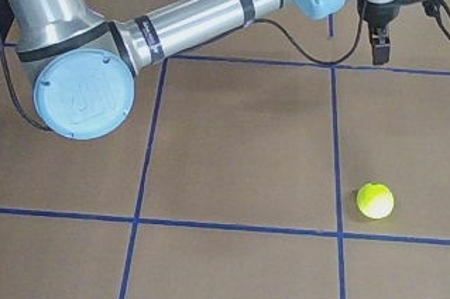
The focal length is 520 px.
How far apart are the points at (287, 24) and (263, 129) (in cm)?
30.6
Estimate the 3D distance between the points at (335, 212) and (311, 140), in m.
0.16
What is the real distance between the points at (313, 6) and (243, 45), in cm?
52.0
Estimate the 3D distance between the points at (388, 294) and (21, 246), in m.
0.69
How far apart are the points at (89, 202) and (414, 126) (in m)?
0.71
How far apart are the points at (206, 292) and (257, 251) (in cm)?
11.9
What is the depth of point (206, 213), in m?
1.03
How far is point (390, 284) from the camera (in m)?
0.95
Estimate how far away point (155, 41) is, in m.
0.80
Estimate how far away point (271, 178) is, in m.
1.07
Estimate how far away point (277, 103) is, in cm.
117.8
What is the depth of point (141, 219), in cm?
102.6
